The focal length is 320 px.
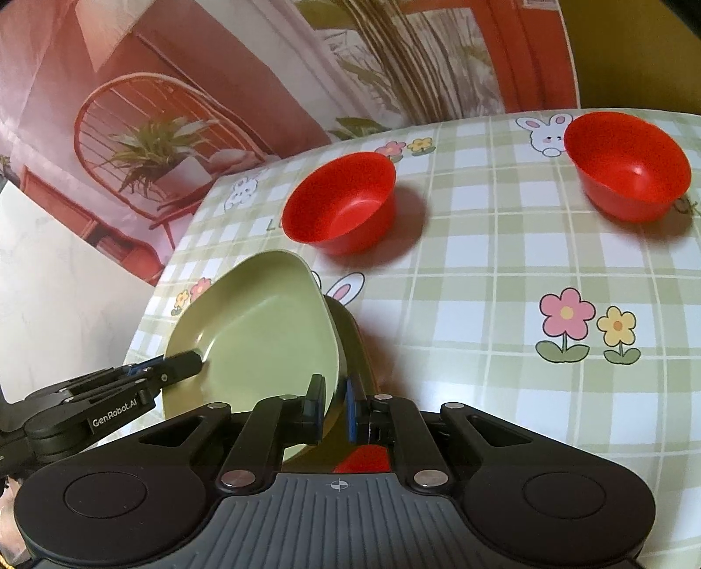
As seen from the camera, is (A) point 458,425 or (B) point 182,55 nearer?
(A) point 458,425

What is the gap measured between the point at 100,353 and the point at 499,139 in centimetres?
144.1

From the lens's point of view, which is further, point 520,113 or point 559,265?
point 520,113

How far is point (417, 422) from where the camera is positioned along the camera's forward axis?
0.264ft

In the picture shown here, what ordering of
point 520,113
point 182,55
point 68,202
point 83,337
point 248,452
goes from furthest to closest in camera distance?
point 83,337, point 68,202, point 182,55, point 520,113, point 248,452

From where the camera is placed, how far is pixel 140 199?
2.176 feet

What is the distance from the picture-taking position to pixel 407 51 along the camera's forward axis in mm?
306

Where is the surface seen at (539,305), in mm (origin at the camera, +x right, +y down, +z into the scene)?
(142, -2, 197)

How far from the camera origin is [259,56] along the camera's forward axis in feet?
1.122

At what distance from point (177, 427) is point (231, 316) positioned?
0.498ft

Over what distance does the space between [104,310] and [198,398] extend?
1.163 metres

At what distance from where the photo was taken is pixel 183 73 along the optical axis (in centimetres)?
36.1

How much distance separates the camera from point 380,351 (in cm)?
24.5

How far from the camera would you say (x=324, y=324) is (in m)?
0.173

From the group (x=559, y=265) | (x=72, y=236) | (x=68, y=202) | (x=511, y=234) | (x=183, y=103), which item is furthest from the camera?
(x=72, y=236)

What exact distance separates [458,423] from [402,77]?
43.1cm

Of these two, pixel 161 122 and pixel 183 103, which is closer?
pixel 183 103

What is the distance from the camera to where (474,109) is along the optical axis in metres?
0.353

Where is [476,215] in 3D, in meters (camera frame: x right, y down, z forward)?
(0.123, -0.081, 0.259)

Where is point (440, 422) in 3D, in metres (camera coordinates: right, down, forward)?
(0.029, 0.032, 0.084)

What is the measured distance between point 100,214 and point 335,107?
0.696 m

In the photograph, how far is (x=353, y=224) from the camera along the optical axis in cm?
32.6
